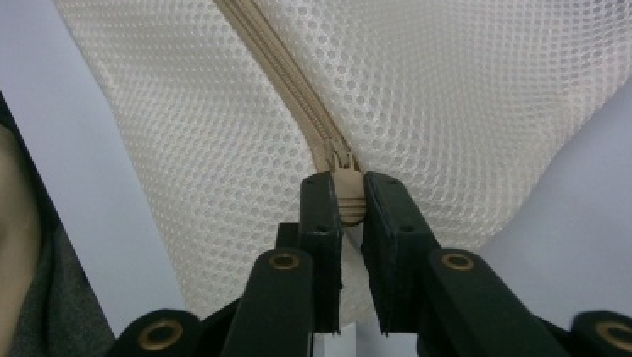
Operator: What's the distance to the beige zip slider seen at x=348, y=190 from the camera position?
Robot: Roughly 3.7 in from the viewpoint.
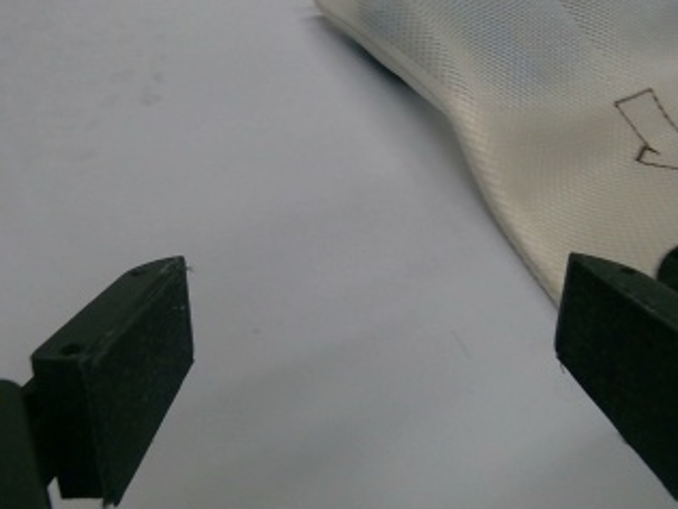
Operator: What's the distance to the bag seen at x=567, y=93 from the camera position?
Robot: Roughly 10.9 in from the viewpoint.
